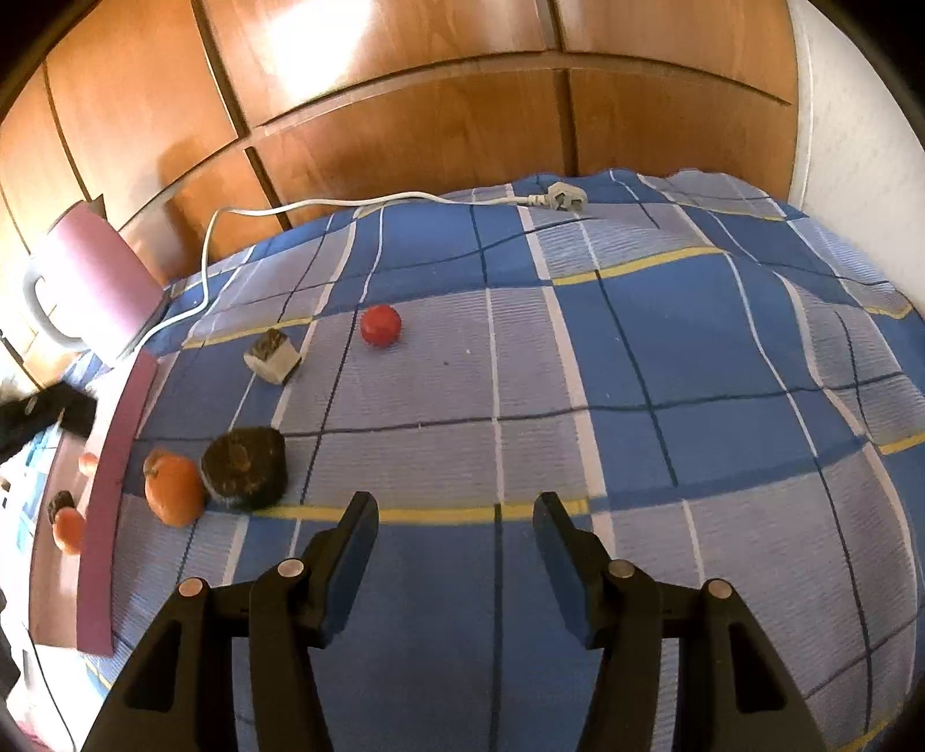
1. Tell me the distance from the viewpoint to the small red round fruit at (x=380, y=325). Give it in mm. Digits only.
206
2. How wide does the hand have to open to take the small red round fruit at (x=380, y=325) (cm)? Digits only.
2.6
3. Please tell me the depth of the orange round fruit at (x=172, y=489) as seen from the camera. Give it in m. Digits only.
0.143
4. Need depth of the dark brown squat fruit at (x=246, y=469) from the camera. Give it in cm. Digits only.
14.9
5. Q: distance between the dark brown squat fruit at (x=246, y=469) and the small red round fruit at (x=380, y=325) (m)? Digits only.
0.112
